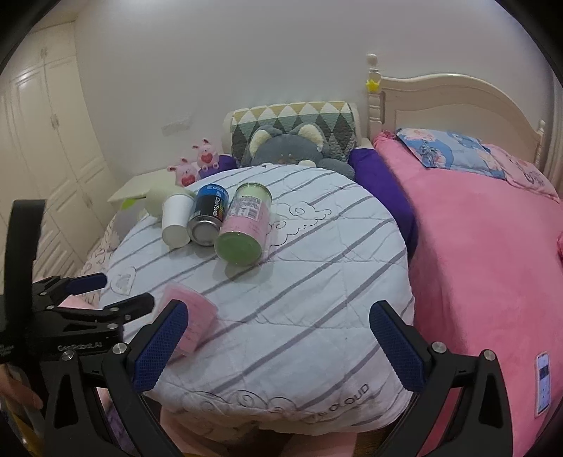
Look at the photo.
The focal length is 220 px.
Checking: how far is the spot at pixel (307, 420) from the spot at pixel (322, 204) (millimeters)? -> Close to 344 millimeters.
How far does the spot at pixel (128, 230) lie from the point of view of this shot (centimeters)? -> I'd estimate 107.5 centimeters.
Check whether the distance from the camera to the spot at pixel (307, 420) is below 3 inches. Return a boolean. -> False
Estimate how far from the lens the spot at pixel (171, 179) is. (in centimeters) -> The spot at pixel (171, 179) sits about 128.3 centimeters away.
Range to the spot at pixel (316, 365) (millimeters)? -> Somewhere near 188 millimeters.
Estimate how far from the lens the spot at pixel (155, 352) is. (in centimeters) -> Depth: 7.0 centimeters.
